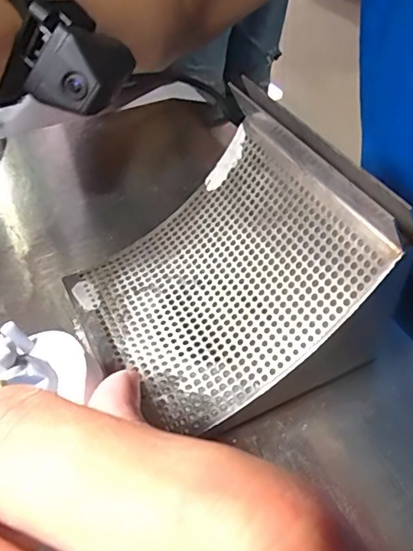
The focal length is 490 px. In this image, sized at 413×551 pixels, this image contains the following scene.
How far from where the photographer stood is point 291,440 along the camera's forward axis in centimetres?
16.7

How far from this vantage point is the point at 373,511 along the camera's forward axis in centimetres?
14.9

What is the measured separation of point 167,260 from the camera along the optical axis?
0.699ft

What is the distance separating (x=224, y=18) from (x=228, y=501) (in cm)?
36.8

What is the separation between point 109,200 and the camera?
27.3 centimetres

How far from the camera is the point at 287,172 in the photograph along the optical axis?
0.19m

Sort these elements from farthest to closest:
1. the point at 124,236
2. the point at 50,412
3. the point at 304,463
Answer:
the point at 124,236 → the point at 304,463 → the point at 50,412

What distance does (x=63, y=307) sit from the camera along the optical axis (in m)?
0.22

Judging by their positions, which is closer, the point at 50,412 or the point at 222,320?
the point at 50,412

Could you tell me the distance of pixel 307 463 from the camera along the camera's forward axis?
0.16m

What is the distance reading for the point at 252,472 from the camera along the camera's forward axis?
63 mm

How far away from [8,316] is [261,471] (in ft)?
0.58

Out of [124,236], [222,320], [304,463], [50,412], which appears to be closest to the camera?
[50,412]

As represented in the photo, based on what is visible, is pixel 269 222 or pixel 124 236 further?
pixel 124 236

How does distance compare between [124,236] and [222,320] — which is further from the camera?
[124,236]

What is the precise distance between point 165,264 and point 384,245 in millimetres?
95

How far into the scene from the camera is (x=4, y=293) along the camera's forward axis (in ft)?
0.73

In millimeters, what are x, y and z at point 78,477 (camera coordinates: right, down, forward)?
(-17, 27, 67)

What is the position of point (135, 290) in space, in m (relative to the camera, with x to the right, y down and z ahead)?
(-0.029, 0.006, 0.210)

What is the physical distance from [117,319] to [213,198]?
6.6 centimetres

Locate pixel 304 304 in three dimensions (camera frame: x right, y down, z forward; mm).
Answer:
(34, 10, 170)

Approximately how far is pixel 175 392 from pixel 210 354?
0.74 inches

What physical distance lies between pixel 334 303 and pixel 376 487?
0.202 ft
